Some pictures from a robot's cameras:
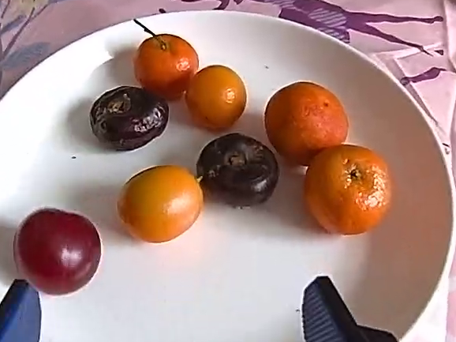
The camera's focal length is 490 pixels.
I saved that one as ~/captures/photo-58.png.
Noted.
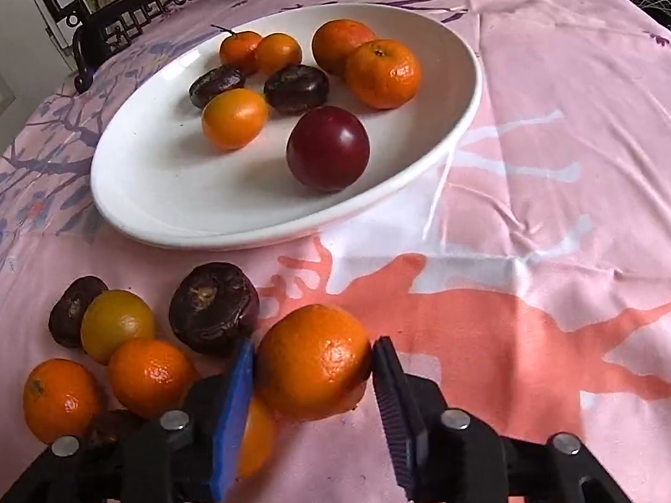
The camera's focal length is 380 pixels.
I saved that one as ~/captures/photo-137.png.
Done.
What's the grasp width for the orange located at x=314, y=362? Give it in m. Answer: Measured across, the orange located at x=314, y=362 comes to 0.034 m.
